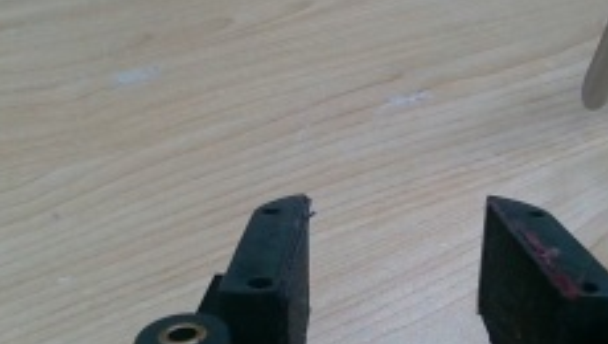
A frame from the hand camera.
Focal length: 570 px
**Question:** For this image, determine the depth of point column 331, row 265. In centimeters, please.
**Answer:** Maybe 17.6cm.

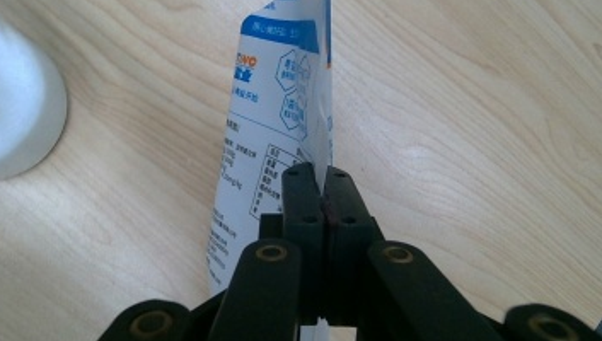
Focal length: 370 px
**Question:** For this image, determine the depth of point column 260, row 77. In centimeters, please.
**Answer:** Maybe 14.5cm.

